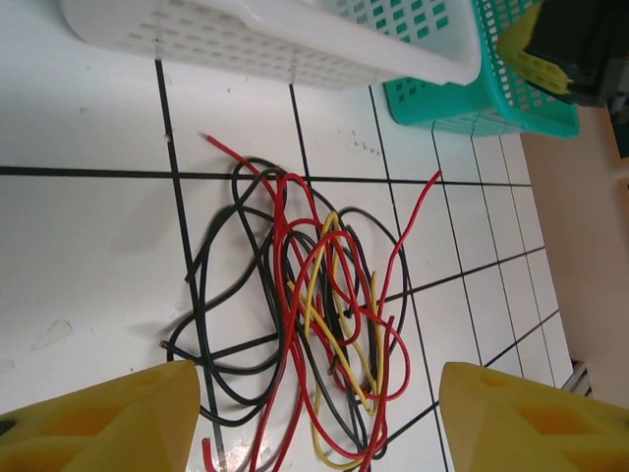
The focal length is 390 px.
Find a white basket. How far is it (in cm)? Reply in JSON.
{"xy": [319, 43], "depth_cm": 15.8}
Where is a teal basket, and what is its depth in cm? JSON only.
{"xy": [498, 103], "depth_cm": 27.1}
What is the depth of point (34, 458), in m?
0.06
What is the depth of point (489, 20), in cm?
47.7
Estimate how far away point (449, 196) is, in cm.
42.2
